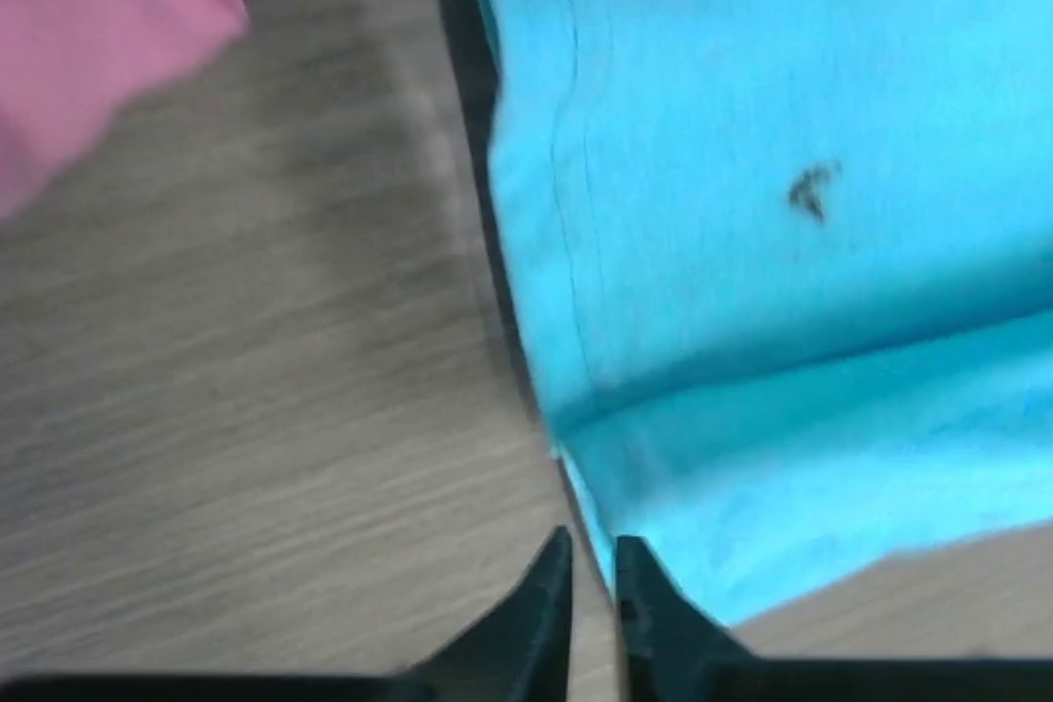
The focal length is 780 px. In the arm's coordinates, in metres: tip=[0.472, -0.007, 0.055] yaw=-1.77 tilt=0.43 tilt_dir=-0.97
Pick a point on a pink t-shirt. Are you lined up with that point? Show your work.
Pink t-shirt: at (75, 40)
Where the gripper would land: (553, 451)
Gap right in the picture ≈ -0.063 m
Gap up in the picture ≈ 0.087 m
Picture right, in the arm's axes = (cos(yaw), sin(yaw)) = (cos(-1.77), sin(-1.77)) = (-0.198, -0.980)
Picture up, in the arm's axes = (-sin(yaw), cos(yaw)) = (0.980, -0.198)
Move = gap right * picture right + gap up * picture up = -0.063 * (-0.198, -0.980) + 0.087 * (0.980, -0.198) = (0.098, 0.045) m
Target = tip + move = (0.472, -0.007) + (0.098, 0.045) = (0.570, 0.038) m
Length of the move = sqrt(0.098^2 + 0.045^2) = 0.108 m
Lined up (within 0.02 m)? 0.108 >= 0.02, so no
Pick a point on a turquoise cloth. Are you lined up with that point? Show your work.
Turquoise cloth: at (874, 247)
Where the gripper would land: (553, 451)
Gap right in the picture ≈ 0.078 m
Gap up in the picture ≈ 0.040 m
Picture right, in the arm's axes = (cos(yaw), sin(yaw)) = (cos(-1.77), sin(-1.77)) = (-0.198, -0.980)
Picture up, in the arm's axes = (-sin(yaw), cos(yaw)) = (0.980, -0.198)
Move = gap right * picture right + gap up * picture up = 0.078 * (-0.198, -0.980) + 0.040 * (0.980, -0.198) = (0.024, -0.084) m
Target = tip + move = (0.472, -0.007) + (0.024, -0.084) = (0.496, -0.091) m
Length of the move = sqrt(0.024^2 + (-0.084)^2) = 0.087 m
Lined up (within 0.02 m)? 0.087 >= 0.02, so no
